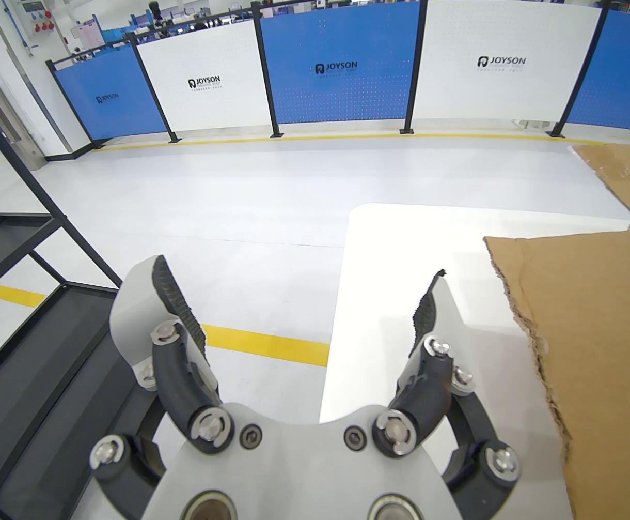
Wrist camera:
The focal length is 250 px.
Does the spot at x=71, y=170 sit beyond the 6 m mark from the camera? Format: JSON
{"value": false}
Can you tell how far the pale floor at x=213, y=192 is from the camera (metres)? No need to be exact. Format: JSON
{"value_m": 2.0}
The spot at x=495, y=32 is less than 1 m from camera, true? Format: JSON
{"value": false}
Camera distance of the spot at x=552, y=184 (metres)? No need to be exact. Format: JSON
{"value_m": 1.7}
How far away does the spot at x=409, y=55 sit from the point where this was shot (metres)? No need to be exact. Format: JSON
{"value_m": 2.1}
